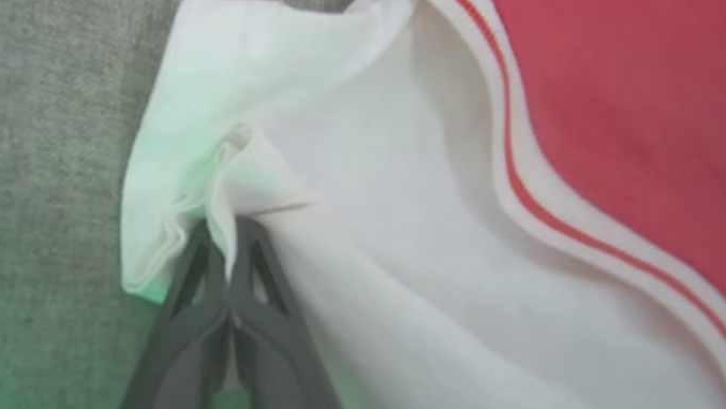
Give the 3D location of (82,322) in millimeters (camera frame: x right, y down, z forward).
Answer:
(-43, 19, 77)

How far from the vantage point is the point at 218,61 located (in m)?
0.089

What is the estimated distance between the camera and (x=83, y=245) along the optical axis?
7.7cm

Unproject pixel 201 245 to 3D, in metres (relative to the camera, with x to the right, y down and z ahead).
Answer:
(-0.026, 0.007, 0.083)

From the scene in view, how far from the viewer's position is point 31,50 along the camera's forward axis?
0.072 meters

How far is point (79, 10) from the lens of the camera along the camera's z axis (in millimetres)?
77

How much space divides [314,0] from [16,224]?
0.228 ft

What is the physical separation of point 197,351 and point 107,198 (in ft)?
0.099

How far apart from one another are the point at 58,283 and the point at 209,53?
0.151 feet

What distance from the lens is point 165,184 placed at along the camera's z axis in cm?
8.4

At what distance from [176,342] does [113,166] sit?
0.031 metres

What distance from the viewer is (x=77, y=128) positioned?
7.6cm

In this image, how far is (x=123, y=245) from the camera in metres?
0.081

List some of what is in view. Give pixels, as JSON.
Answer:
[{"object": "garment", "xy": [623, 45]}]

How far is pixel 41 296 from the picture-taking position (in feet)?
0.243
